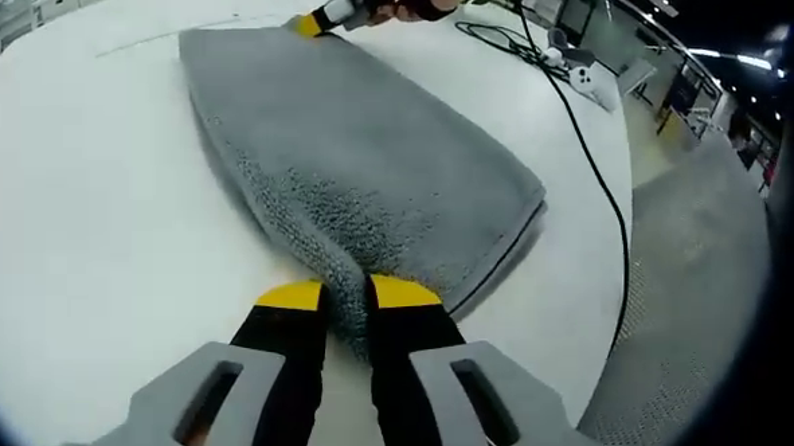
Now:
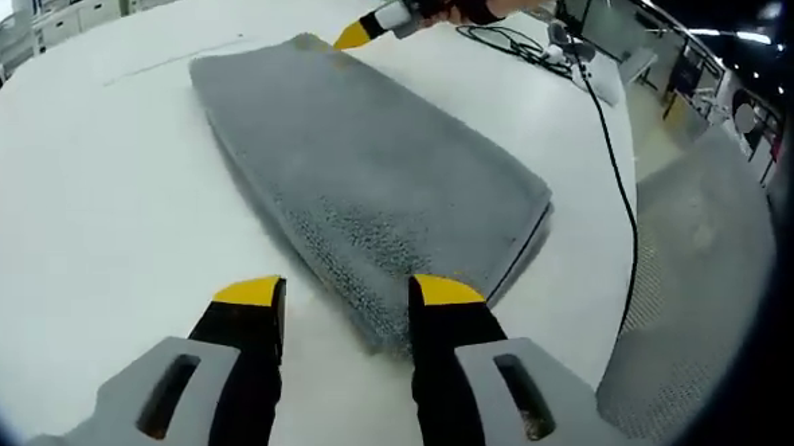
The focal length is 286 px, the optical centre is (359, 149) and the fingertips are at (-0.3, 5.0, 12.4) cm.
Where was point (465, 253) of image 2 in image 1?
[446, 244]
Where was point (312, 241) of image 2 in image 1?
[272, 209]
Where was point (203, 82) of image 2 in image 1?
[190, 56]
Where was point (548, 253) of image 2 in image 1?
[540, 252]
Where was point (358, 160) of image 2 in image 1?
[339, 138]
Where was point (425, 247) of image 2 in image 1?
[398, 234]
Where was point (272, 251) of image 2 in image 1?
[240, 227]
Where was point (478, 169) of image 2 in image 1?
[468, 159]
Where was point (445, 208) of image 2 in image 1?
[428, 196]
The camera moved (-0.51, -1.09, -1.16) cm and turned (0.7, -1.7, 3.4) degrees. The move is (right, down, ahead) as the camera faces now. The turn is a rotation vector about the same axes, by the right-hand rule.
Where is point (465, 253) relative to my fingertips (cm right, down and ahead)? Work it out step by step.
In image 1: (446, 244)
Lens distortion: too large to triangulate
Estimated depth ≈ 14.4 cm
Right of the camera ≈ 5.9 cm
Down from the camera ≈ 5.8 cm
From the fingertips = (right, down, depth) − fingertips = (5.9, 5.8, 14.4) − (-0.3, 5.0, 12.4) = (6.2, 0.8, 2.0) cm
Between the fingers? no
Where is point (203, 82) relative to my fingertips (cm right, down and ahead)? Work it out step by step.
In image 1: (190, 56)
Lens distortion: too large to triangulate
Estimated depth ≈ 25.6 cm
Right of the camera ≈ -16.0 cm
Down from the camera ≈ -6.8 cm
From the fingertips = (right, down, depth) − fingertips = (-16.0, -6.8, 25.6) − (-0.3, 5.0, 12.4) = (-15.7, -11.8, 13.2) cm
Between the fingers? no
